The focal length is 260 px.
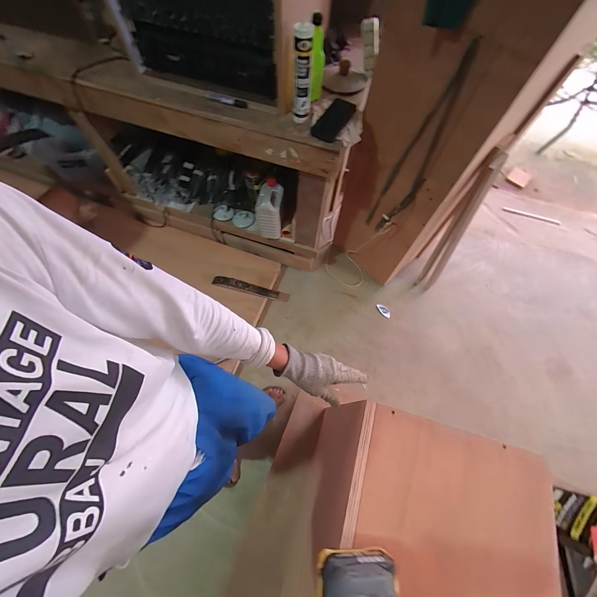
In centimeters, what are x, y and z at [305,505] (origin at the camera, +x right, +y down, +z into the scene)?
(2.7, 73.3, 92.2)

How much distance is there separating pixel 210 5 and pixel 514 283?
179.8 cm

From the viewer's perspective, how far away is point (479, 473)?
46.3cm

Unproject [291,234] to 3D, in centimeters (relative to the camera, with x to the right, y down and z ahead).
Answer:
(-3.7, -31.9, 128.8)

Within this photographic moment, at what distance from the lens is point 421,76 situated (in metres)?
0.71

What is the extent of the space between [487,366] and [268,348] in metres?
1.32

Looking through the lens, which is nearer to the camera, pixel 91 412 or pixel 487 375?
pixel 91 412

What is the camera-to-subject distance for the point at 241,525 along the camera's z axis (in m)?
1.02

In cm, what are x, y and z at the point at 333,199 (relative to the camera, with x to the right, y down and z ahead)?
(22.5, -63.2, 166.3)

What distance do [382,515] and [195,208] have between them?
4.761 feet

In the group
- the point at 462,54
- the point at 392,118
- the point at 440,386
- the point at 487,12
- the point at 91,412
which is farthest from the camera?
the point at 440,386

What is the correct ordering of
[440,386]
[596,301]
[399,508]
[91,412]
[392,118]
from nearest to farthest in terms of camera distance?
[91,412], [399,508], [392,118], [440,386], [596,301]

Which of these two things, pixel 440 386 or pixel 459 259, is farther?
pixel 459 259

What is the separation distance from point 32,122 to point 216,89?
4.204 ft

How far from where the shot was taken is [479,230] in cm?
159.0

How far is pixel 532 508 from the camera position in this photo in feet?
1.47

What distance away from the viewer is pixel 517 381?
126.4 centimetres

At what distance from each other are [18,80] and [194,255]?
873 mm

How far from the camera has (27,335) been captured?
6.92 inches

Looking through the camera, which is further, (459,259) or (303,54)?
(459,259)

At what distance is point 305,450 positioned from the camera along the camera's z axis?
3.443 ft

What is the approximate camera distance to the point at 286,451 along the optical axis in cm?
107.6

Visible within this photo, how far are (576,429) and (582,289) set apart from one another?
31.36 inches
